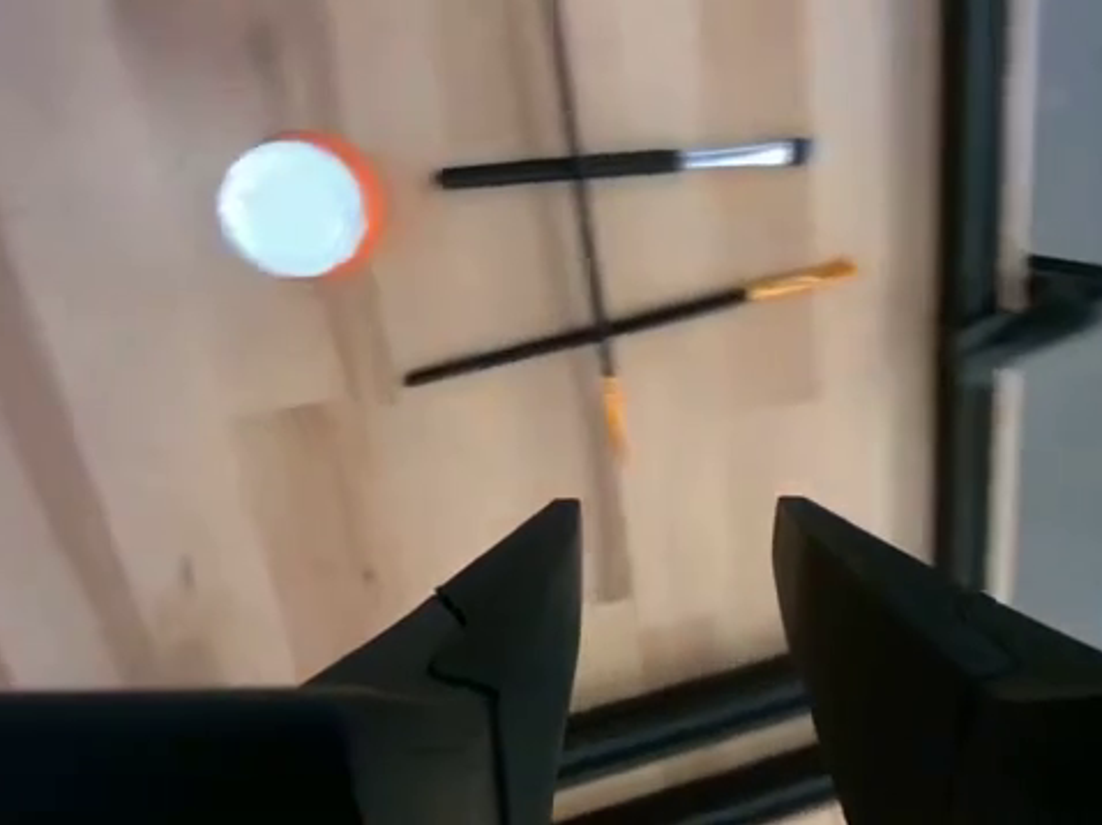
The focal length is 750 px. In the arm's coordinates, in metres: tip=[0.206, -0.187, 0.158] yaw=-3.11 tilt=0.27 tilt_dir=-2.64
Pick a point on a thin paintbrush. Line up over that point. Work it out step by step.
Thin paintbrush: at (789, 284)
Spot straight below the gripper: (540, 351)
Gap right in the picture ~ 0.097 m
Gap up in the picture ~ 0.022 m
Picture right, in the arm's axes = (cos(yaw), sin(yaw)) = (cos(-3.11), sin(-3.11)) = (-1.000, -0.032)
Picture up, in the arm's axes = (-sin(yaw), cos(yaw)) = (0.032, -1.000)
Move = gap right * picture right + gap up * picture up = 0.097 * (-1.000, -0.032) + 0.022 * (0.032, -1.000) = (-0.096, -0.025) m
Target = tip + move = (0.206, -0.187) + (-0.096, -0.025) = (0.110, -0.212) m
Length of the move = sqrt((-0.096)**2 + (-0.025)**2) = 0.099 m
Lined up before the move (within 0.02 m)? 0.099 >= 0.02, so no
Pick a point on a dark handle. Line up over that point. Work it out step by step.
Dark handle: at (644, 162)
Spot straight below the gripper: (540, 351)
Gap right in the picture ~ 0.038 m
Gap up in the picture ~ 0.065 m
Picture right, in the arm's axes = (cos(yaw), sin(yaw)) = (cos(-3.11), sin(-3.11)) = (-1.000, -0.032)
Picture up, in the arm's axes = (-sin(yaw), cos(yaw)) = (0.032, -1.000)
Move = gap right * picture right + gap up * picture up = 0.038 * (-1.000, -0.032) + 0.065 * (0.032, -1.000) = (-0.036, -0.066) m
Target = tip + move = (0.206, -0.187) + (-0.036, -0.066) = (0.170, -0.253) m
Length of the move = sqrt((-0.036)**2 + (-0.066)**2) = 0.075 m
Lined up before the move (within 0.02 m)? 0.075 >= 0.02, so no
